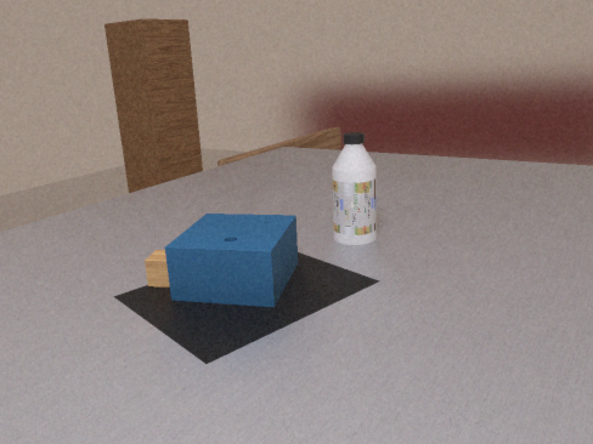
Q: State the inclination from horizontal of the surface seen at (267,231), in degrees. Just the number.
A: 0
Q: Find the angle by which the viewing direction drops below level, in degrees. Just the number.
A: 18
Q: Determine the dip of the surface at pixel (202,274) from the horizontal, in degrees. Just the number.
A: 90
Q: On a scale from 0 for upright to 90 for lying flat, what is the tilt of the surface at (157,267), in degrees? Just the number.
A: 1
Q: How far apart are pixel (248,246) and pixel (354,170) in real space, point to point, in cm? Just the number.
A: 23
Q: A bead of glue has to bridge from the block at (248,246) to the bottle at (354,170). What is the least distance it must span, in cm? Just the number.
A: 10
